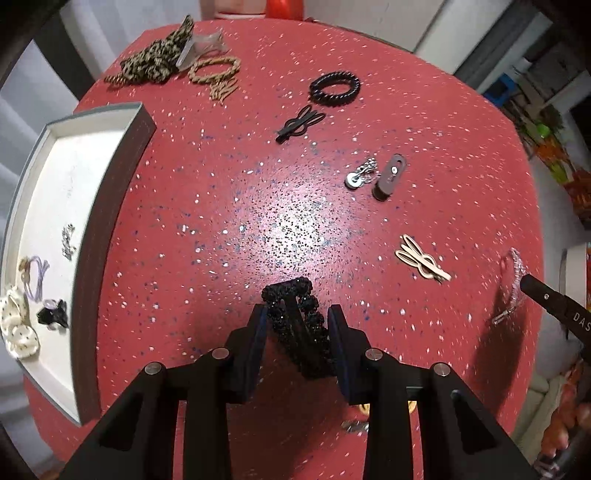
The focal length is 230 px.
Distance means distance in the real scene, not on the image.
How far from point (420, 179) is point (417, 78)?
203 millimetres

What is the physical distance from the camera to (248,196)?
17.5 cm

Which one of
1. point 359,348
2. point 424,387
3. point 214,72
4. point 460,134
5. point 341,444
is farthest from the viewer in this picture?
point 460,134

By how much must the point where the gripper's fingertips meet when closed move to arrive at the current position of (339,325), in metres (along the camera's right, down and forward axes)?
(0.019, -0.002, -0.031)

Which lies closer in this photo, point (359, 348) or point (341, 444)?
point (359, 348)

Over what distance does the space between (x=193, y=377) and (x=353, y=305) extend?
0.435 feet

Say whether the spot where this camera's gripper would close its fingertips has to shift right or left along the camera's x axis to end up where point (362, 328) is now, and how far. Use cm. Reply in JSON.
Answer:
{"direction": "right", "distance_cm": 5.1}

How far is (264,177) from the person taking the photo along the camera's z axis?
0.179 m

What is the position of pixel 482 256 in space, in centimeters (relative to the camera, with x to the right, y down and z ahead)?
(20.6, 0.3, 19.4)

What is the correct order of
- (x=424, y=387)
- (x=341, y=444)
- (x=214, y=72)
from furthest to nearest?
(x=214, y=72) → (x=341, y=444) → (x=424, y=387)

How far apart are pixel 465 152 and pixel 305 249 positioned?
0.250 m

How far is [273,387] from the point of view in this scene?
154mm

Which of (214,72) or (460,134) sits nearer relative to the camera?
(214,72)

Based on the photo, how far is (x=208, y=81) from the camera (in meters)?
0.190

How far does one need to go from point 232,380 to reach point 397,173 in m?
0.206

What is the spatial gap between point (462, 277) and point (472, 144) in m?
0.194

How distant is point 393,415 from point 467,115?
0.401 meters

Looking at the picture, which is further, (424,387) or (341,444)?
(341,444)

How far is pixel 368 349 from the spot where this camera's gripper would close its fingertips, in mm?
58

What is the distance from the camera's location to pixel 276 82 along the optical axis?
200 mm

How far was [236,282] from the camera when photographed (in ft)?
0.536

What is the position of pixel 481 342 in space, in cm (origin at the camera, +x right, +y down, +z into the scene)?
(20.4, 9.9, 17.9)

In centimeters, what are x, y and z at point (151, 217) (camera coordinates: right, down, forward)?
(-12.2, -3.0, 16.3)

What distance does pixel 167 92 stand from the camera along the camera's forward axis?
18.5 cm

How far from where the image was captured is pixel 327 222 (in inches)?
7.01

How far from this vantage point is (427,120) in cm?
21.6

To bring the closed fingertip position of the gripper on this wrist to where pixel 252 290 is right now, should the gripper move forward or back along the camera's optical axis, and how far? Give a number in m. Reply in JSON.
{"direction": "forward", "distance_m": 0.033}
